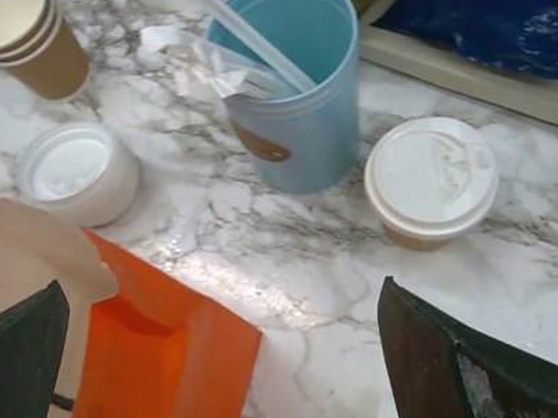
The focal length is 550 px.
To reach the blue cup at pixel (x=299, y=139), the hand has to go right.
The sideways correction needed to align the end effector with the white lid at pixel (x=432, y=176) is 0.136 m to the right.
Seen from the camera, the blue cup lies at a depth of 0.396 m.
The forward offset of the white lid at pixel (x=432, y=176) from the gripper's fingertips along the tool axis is 0.185 m.
